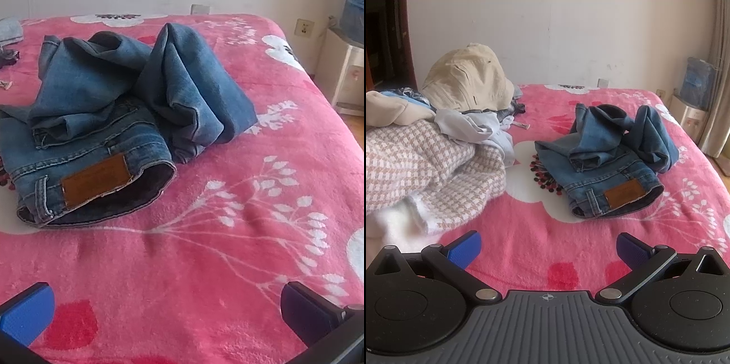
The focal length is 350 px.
The spot at (60,58) and the pink flowered bedspread at (220,255): distance?

about 27.4 centimetres

What's the spatial distance between the spot at (331,288) and the spot at (15,252)?

about 30.6 centimetres

Given the pink flowered bedspread at (220,255) and the spot at (104,116), return the one closer to the camera.

the pink flowered bedspread at (220,255)

How far are the spot at (208,322) and the spot at (104,116) from each other?

about 24.7 centimetres

